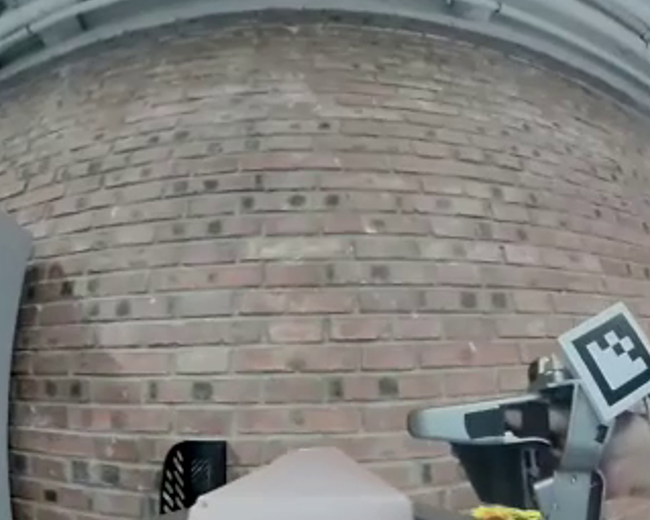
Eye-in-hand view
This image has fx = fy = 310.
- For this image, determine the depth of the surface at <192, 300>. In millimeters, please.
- Around 590 mm.
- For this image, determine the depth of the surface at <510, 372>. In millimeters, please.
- Around 582 mm.
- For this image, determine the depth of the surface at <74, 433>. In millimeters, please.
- Around 444 mm.
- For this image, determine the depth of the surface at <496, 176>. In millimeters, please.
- Around 810 mm.
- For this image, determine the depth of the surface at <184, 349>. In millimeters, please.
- Around 545 mm.
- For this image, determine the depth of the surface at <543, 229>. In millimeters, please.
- Around 756 mm.
